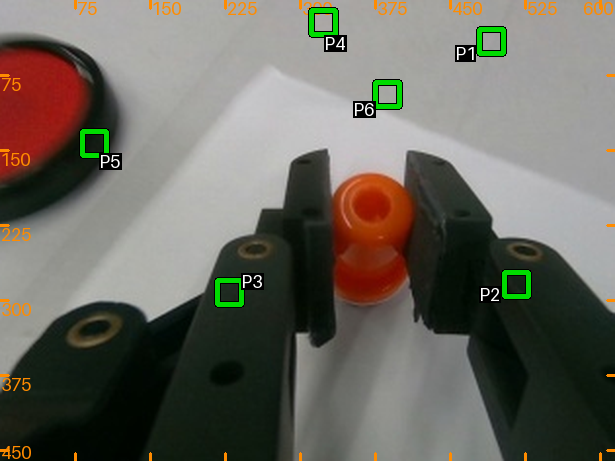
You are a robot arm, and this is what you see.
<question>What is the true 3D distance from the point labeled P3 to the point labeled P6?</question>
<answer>10.9 centimeters</answer>
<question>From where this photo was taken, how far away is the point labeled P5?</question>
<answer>13.6 centimeters</answer>
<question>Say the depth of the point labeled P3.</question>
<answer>6.6 centimeters</answer>
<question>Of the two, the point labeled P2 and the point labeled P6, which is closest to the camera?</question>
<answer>the point labeled P2</answer>
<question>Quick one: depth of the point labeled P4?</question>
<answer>16.7 centimeters</answer>
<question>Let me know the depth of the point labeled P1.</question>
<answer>15.7 centimeters</answer>
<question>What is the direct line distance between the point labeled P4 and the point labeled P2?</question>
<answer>13.9 centimeters</answer>
